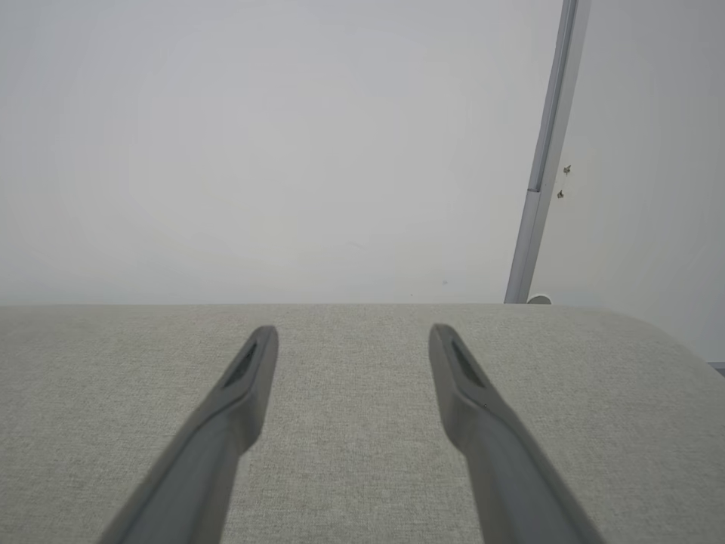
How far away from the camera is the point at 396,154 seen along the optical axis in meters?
0.522

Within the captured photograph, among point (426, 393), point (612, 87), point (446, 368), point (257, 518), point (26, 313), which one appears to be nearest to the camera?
point (446, 368)

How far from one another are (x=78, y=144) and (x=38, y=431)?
0.411 meters

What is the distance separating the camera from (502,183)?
54.9cm

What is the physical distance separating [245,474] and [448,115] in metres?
0.474

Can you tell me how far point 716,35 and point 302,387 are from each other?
0.711 metres

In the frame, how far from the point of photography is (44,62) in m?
0.440

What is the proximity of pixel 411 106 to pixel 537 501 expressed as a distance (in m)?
0.508

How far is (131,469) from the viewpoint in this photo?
222 mm

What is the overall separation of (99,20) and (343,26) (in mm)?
300

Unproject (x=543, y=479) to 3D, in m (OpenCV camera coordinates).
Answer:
(0.030, 0.034, 0.062)

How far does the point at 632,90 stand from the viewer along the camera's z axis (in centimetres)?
53.8

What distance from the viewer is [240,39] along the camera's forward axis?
449 mm

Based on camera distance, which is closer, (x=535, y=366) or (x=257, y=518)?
(x=257, y=518)

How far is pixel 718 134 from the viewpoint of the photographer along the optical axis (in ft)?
1.886

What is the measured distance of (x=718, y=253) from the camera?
659 millimetres

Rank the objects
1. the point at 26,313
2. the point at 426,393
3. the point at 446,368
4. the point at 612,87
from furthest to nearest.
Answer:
1. the point at 612,87
2. the point at 26,313
3. the point at 426,393
4. the point at 446,368

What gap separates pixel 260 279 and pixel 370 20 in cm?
38.7

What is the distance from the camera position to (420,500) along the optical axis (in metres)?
0.215

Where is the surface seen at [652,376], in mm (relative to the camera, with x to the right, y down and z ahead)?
(253, 91, 332)

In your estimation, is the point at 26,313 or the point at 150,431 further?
the point at 26,313

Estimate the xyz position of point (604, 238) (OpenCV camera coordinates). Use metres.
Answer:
(0.400, -0.056, 0.634)

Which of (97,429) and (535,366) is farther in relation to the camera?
(535,366)
